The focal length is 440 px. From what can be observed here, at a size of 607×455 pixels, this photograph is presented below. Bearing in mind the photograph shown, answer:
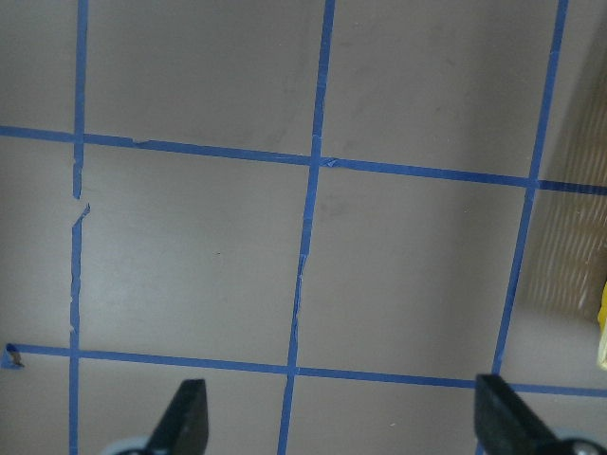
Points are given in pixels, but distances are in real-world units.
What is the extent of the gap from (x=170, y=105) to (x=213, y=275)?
0.184 meters

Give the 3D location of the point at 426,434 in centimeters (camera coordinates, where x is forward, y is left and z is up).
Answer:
(52.6, -14.4, -24.7)

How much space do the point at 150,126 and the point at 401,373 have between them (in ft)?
1.276

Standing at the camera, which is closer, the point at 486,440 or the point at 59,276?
the point at 486,440

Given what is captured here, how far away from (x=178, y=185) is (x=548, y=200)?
0.399 metres

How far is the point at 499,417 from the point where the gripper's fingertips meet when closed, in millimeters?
55

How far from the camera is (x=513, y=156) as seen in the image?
47.0 centimetres

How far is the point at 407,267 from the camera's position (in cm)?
48.8

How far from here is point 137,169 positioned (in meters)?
0.460

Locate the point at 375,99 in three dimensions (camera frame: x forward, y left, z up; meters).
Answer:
(0.455, -0.072, 0.133)

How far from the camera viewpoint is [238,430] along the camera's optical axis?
1.696ft

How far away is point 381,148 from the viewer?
18.28 inches

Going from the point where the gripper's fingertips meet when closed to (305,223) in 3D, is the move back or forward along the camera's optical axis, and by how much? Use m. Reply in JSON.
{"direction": "forward", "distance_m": 0.316}

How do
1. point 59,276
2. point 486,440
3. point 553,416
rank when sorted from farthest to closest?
point 553,416, point 59,276, point 486,440

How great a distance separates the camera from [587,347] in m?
0.513

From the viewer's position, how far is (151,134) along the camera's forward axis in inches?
17.87

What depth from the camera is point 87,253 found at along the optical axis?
1.554ft

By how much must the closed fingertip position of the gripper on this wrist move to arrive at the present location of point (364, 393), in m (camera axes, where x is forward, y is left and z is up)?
(0.354, -0.057, -0.136)

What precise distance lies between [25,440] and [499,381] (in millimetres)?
575

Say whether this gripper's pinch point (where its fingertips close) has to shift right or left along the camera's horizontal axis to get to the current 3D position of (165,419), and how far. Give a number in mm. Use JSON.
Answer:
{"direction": "left", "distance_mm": 50}

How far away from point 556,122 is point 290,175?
11.27 inches

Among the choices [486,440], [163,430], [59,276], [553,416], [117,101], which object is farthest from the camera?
[553,416]

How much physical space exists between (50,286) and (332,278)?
307mm

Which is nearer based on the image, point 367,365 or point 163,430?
point 163,430

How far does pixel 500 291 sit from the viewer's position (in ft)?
1.630

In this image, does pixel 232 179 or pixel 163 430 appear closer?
pixel 163 430

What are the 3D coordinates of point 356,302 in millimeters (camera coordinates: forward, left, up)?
(494, -57, -84)
